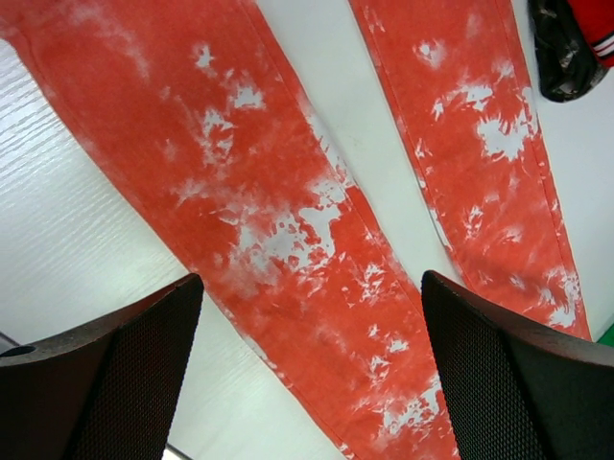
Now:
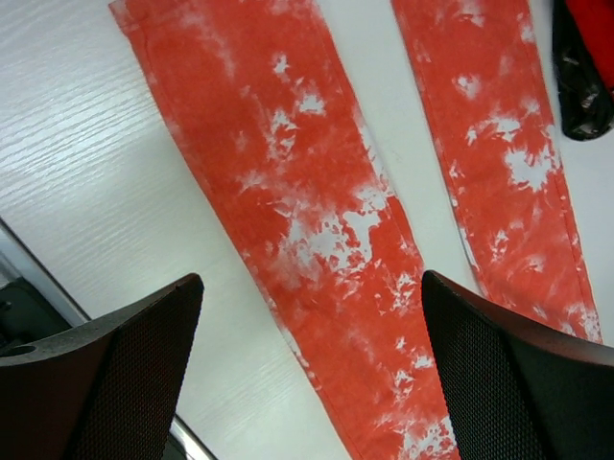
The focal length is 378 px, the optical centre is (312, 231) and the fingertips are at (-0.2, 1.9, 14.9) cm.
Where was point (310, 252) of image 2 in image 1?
[265, 256]
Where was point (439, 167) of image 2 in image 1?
[404, 148]
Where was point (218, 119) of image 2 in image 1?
[139, 129]
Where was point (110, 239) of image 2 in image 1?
[37, 272]
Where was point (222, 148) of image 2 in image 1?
[148, 160]
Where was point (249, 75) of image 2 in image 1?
[168, 73]
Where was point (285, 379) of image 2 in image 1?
[256, 380]
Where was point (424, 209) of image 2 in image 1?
[389, 194]
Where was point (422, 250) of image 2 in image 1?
[390, 237]
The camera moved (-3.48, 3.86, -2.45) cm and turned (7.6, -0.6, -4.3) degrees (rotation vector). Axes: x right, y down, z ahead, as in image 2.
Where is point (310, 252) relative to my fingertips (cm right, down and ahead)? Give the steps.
In image 1: (265, 256)
Lens distortion: small
Without the rotation = (265, 256) rotated by (-7.6, 0.6, 4.3) degrees = (265, 303)
Shift in y = 303 - 252 = 51 px
Pixels from centre = 303 - 231 = 72 px
Depth = (focal length * move down - pixels from centre * move ahead) / shift = (378 * 3.86 - 72 * (-2.45)) / 51 = (1459.08 - (-176.4)) / 51 = 1635.48 / 51 = 32.1 cm
Right of the camera = (x - centre x) * depth / focal length = (310 - 312) * 32.1 / 378 = -0.2 cm
Down from the camera = (y - centre y) * depth / focal length = (252 - 231) * 32.1 / 378 = 1.8 cm
From the fingertips = (right, down, depth) - fingertips = (-0.2, 1.8, 32.1) - (-0.2, 1.9, 14.9) = (0.0, -0.1, 17.2) cm
Would closing now pinch that exact spot? no
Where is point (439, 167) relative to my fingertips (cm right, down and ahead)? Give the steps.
In image 1: (404, 148)
Lens distortion: small
Without the rotation = (404, 148) rotated by (-7.6, 0.6, 4.3) degrees = (410, 206)
Shift in y = 206 - 167 = 39 px
Pixels from centre = 206 - 231 = -25 px
Depth = (focal length * move down - pixels from centre * move ahead) / shift = (378 * 3.86 - (-25) * (-2.45)) / 39 = (1459.08 - 61.25) / 39 = 1397.83 / 39 = 35.8 cm
Right of the camera: about 12.2 cm
Down from the camera: about -6.2 cm
From the fingertips = (right, down, depth) - fingertips = (12.2, -6.2, 35.8) - (-0.2, 1.9, 14.9) = (12.4, -8.1, 20.9) cm
Would closing now pinch that exact spot? no
